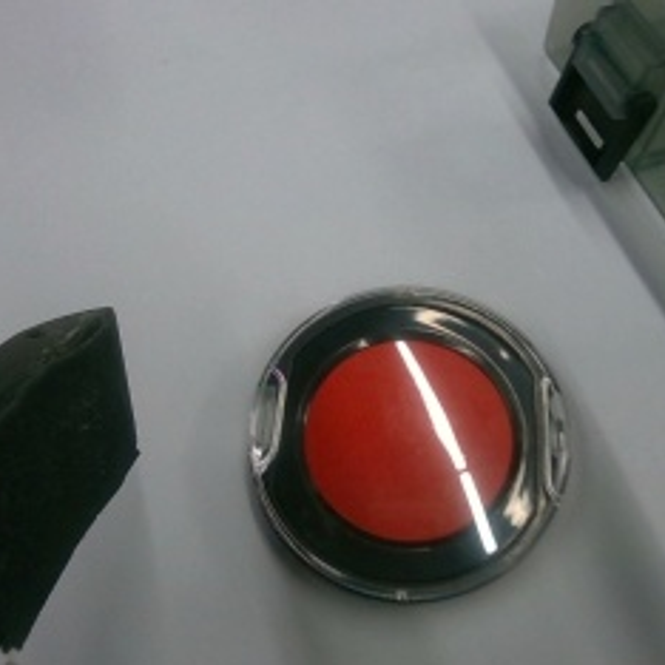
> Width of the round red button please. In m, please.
Around 0.040 m across.
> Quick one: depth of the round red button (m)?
The camera is 0.120 m from the round red button.
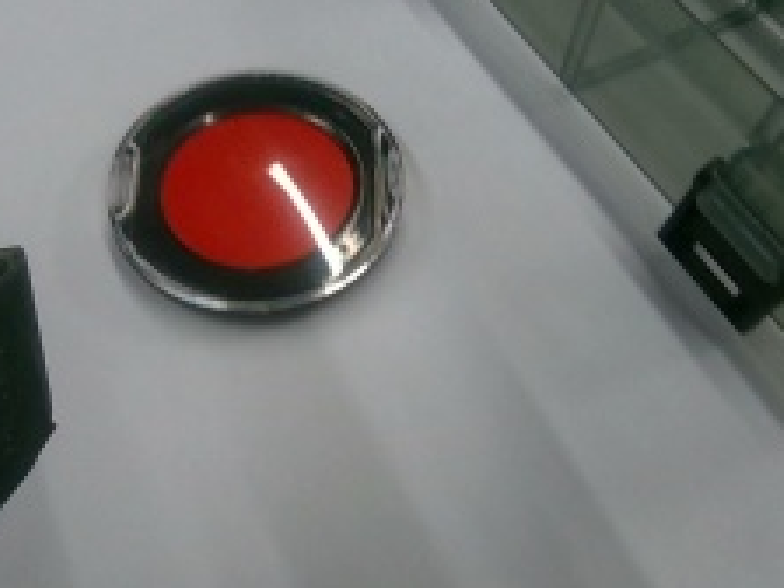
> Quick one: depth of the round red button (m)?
The camera is 0.160 m from the round red button.
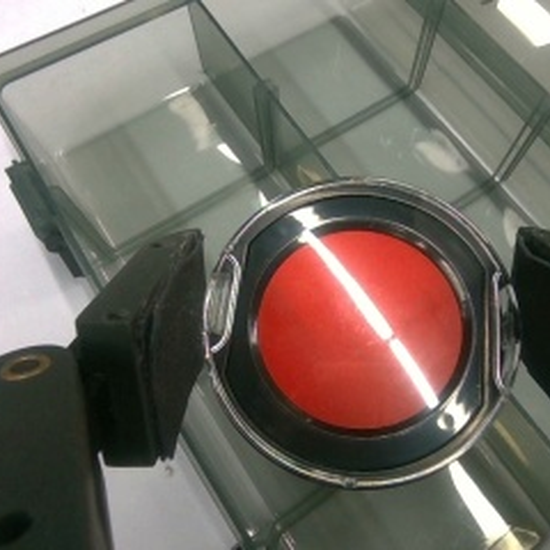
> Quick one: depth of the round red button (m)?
The camera is 0.093 m from the round red button.
